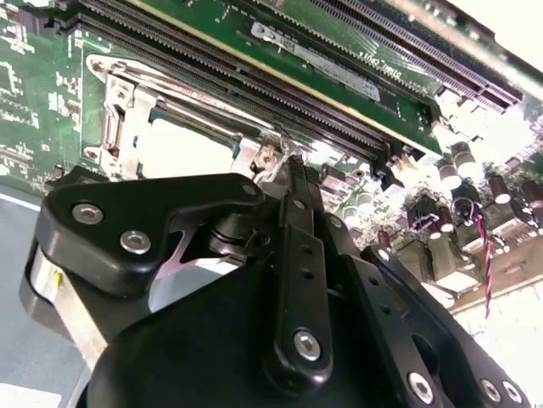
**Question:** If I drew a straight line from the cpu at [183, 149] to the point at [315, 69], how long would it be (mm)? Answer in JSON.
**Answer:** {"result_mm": 77}

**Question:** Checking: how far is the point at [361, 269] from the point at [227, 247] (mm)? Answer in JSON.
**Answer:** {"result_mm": 43}

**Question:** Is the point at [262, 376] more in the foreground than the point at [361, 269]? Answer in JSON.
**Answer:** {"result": true}

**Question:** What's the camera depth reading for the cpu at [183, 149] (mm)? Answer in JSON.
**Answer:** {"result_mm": 158}

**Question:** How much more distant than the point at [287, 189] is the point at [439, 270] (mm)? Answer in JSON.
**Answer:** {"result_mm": 46}

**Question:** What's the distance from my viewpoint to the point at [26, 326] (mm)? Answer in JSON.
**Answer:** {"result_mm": 178}

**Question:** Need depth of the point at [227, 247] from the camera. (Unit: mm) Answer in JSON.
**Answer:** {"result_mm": 111}

